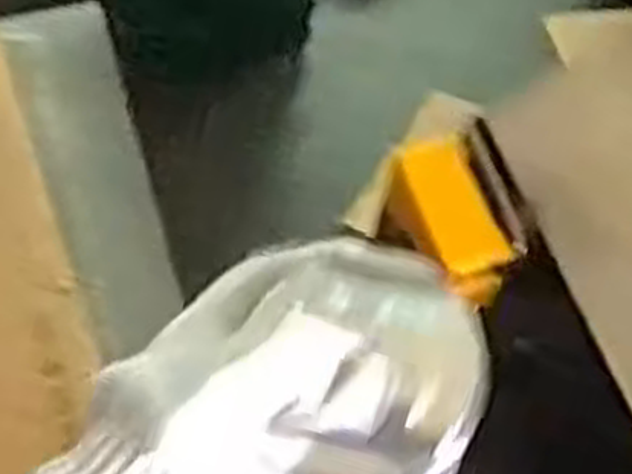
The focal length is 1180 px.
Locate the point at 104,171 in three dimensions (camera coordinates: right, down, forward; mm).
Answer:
(-126, -39, 702)

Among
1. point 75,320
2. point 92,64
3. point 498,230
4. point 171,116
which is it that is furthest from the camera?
point 171,116

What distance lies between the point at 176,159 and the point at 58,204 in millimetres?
949

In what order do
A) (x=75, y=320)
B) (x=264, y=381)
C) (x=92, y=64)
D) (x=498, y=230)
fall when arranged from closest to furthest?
1. (x=264, y=381)
2. (x=498, y=230)
3. (x=75, y=320)
4. (x=92, y=64)

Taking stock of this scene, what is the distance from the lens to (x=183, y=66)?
1572mm

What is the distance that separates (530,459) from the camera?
2.416 ft

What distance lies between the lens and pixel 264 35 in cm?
170.2

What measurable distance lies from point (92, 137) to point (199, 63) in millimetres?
896

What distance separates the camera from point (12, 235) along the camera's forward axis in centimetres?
66.8

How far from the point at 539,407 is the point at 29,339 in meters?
0.32

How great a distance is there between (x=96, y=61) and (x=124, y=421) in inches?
15.51

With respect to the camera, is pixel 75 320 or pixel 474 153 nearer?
pixel 474 153

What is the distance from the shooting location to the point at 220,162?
1.71 meters

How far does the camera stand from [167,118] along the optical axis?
5.205ft

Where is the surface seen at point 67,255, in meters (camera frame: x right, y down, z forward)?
(-0.142, 0.010, 0.668)

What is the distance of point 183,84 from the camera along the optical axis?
1.59m

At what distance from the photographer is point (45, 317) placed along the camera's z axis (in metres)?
0.64

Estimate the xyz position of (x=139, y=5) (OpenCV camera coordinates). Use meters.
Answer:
(-0.221, -0.288, 1.489)

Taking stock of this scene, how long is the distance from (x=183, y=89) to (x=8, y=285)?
969mm

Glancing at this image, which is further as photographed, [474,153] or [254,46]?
[254,46]

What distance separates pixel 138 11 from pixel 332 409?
1.17m

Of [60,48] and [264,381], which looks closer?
[264,381]

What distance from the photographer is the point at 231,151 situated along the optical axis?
5.670 ft
